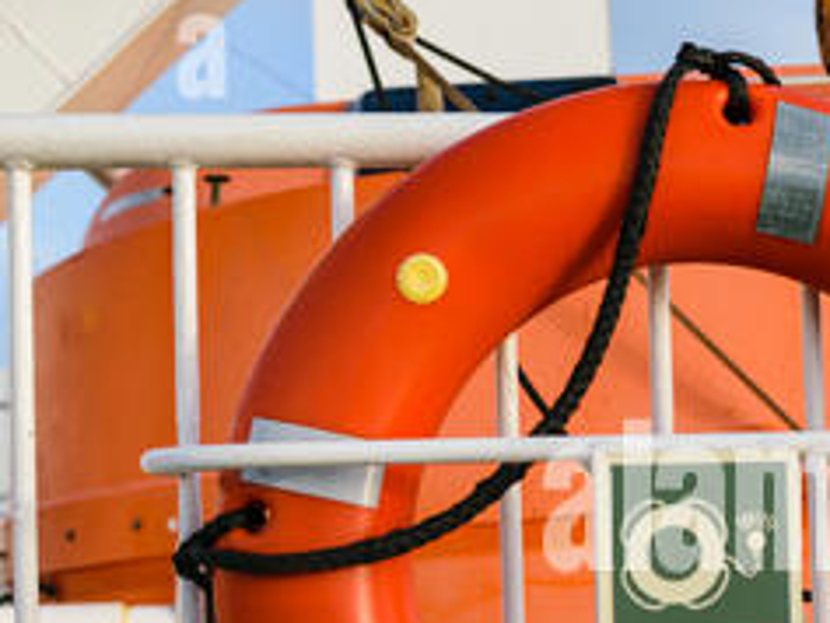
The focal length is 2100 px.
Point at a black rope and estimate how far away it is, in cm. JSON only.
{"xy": [548, 421], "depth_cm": 151.6}
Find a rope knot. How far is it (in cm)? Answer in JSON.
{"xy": [726, 75], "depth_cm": 156.5}
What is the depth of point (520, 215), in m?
1.542
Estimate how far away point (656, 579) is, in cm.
146.3
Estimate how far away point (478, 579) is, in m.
2.507
